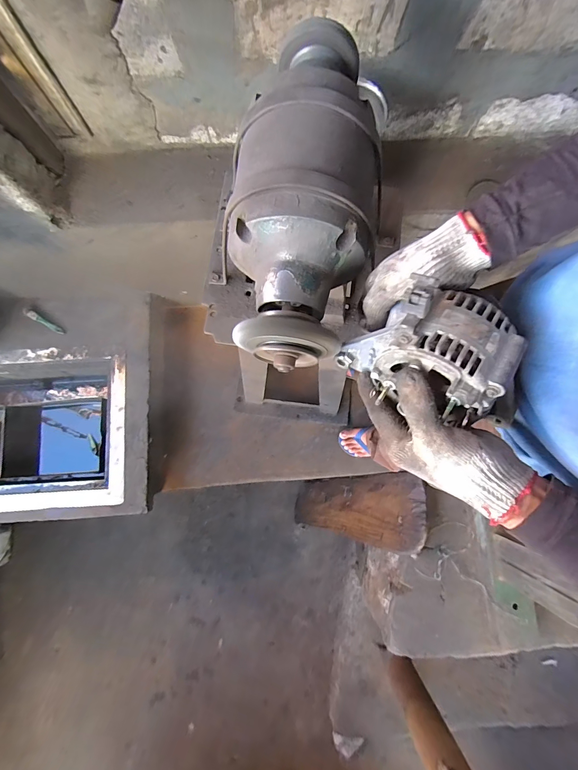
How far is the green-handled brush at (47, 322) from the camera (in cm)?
118.4
